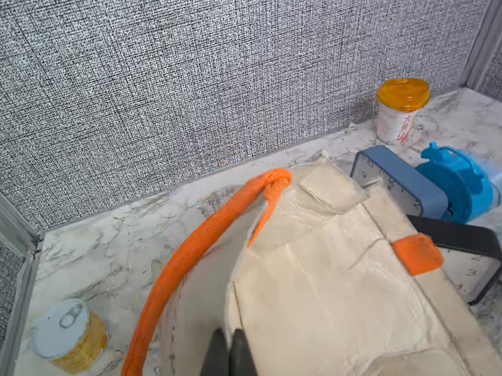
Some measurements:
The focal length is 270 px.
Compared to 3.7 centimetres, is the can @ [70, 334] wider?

Yep

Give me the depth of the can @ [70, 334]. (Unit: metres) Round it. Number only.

0.35

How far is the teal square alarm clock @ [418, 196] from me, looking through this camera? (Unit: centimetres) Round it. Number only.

37

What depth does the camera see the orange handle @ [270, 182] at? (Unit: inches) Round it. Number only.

7

